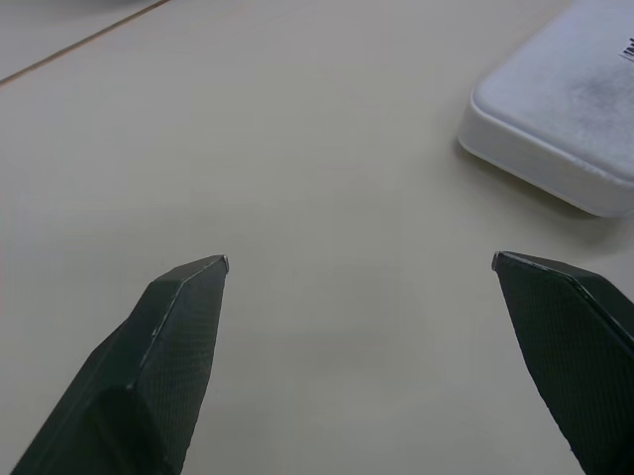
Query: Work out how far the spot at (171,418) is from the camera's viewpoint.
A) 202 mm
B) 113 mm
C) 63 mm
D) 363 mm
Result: C
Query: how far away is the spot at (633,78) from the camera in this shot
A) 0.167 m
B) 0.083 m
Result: A
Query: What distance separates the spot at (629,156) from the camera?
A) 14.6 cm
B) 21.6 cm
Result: A
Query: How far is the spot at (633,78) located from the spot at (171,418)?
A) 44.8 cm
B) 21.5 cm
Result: B
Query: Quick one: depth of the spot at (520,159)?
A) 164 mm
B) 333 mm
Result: A
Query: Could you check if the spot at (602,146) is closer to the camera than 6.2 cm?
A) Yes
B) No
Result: B
